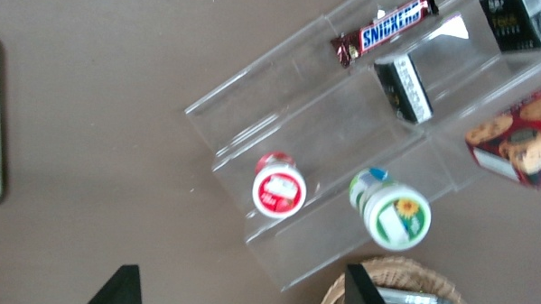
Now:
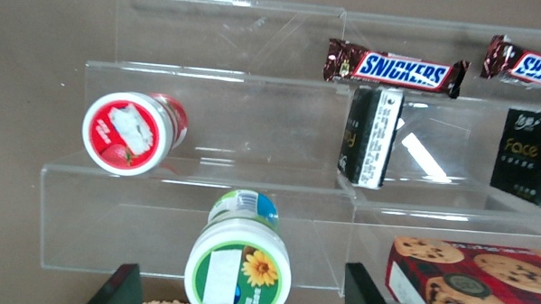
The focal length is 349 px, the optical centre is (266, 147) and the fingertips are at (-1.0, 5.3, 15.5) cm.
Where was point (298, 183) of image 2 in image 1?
[383, 146]
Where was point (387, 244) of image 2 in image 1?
[462, 142]
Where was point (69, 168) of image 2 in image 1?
[260, 231]
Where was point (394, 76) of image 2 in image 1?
[387, 32]
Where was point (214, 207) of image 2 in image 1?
[351, 195]
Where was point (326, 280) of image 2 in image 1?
[442, 188]
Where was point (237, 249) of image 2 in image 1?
[389, 207]
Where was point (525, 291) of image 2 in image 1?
out of view
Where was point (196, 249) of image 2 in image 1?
[369, 222]
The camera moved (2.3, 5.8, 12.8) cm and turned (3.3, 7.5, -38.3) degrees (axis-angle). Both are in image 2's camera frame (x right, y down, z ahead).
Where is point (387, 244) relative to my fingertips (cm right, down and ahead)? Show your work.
In image 1: (462, 142)
Lens distortion: small
With the camera's turn undone = (462, 142) rotated by (-3.3, -7.5, 38.3) degrees = (368, 263)
Disparity in x = 368 - 387 = -19 px
Pixels from centre = 368 - 266 = 102 px
Depth = (focal length × move right - pixels from centre × move ahead) / disparity = (349 × 2.3 - 102 × 12.8) / (-19) = (802.7 - 1305.6) / (-19) = -502.9 / (-19) = 26.5 cm
Right of the camera ≈ 9.3 cm
Down from the camera ≈ 7.4 cm
From the fingertips = (right, down, depth) - fingertips = (9.3, 7.4, 26.5) - (-1.0, 5.3, 15.5) = (10.3, 2.1, 11.0) cm
Between the fingers? no
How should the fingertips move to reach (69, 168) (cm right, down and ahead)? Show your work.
In image 1: (260, 231)
Lens distortion: small
With the camera's turn undone = (260, 231) rotated by (-3.3, -7.5, 38.3) degrees = (157, 215)
Disparity in x = 157 - 69 = 88 px
Pixels from centre = 157 - 266 = -109 px
Depth = (focal length × move right - pixels from centre × move ahead) / disparity = (349 × 2.3 - (-109) × 12.8) / 88 = (802.7 - (-1395.2)) / 88 = 2197.9 / 88 = 25.0 cm
Right of the camera = (x - centre x) × depth / focal length = (69 - 266) × 25.0 / 349 = -14.1 cm
Down from the camera = (y - centre y) × depth / focal length = (168 - 147) × 25.0 / 349 = 1.5 cm
From the fingertips = (right, down, depth) - fingertips = (-14.1, 1.5, 25.0) - (-1.0, 5.3, 15.5) = (-13.1, -3.8, 9.5) cm
Between the fingers? no
